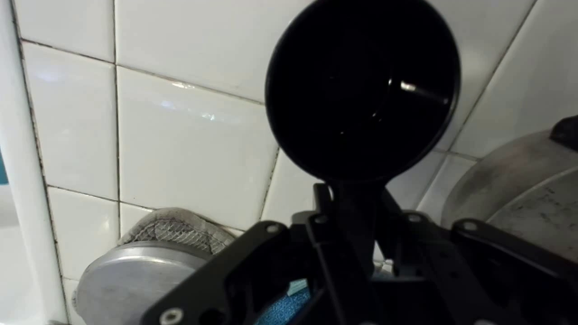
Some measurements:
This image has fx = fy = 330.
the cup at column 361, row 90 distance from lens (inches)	7
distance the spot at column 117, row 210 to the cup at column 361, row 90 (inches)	8
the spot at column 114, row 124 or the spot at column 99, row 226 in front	spot at column 114, row 124
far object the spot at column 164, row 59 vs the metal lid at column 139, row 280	metal lid at column 139, row 280
